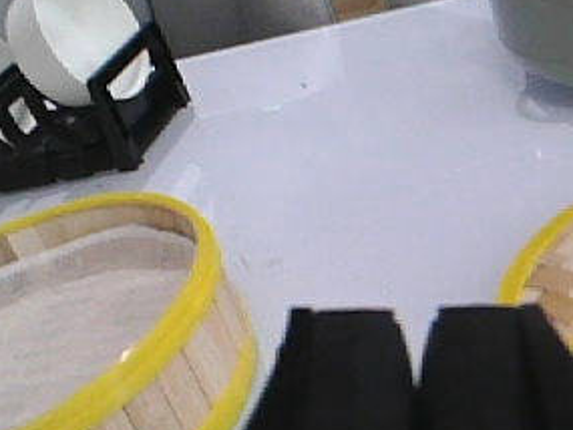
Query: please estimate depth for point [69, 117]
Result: The camera is 85.2 centimetres from point [69, 117].
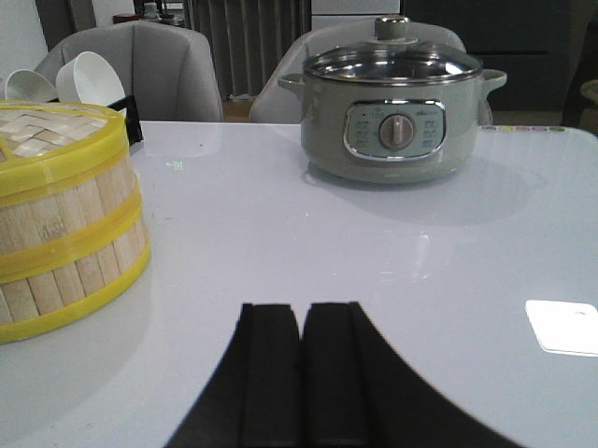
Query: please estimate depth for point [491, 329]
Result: The camera is 36.9 centimetres from point [491, 329].
